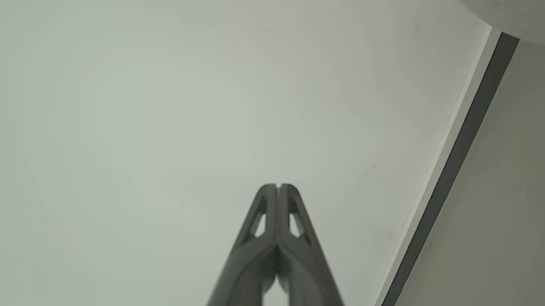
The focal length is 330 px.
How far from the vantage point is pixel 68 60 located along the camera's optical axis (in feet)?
1.92

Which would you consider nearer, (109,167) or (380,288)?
(109,167)

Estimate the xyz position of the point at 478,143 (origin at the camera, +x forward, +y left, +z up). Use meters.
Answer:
(0.683, -0.439, 0.020)

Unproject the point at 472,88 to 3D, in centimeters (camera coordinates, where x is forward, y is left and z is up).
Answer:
(62.9, -38.7, 12.5)

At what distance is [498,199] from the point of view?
24.16 inches

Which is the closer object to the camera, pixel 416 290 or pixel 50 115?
pixel 50 115

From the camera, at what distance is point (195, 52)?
59.1 centimetres

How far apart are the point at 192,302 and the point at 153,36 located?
2.232 feet

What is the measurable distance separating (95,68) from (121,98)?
0.07 metres

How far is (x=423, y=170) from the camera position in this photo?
71.6cm

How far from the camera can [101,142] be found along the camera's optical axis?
66.0 centimetres

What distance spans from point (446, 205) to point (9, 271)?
3.571 feet

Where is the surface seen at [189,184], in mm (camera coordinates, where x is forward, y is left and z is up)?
(710, 181, -68)

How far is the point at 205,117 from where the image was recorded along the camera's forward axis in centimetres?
64.5

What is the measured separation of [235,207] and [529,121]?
59.9 cm

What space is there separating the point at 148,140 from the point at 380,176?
1.628 ft

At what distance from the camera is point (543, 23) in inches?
9.36

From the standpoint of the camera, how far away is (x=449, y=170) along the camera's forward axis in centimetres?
70.9

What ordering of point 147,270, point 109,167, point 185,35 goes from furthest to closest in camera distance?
point 147,270, point 109,167, point 185,35

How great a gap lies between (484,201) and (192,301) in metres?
0.76

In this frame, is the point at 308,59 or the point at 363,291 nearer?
the point at 308,59

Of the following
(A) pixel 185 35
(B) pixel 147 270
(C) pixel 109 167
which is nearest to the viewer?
(A) pixel 185 35

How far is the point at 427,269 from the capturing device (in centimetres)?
80.2
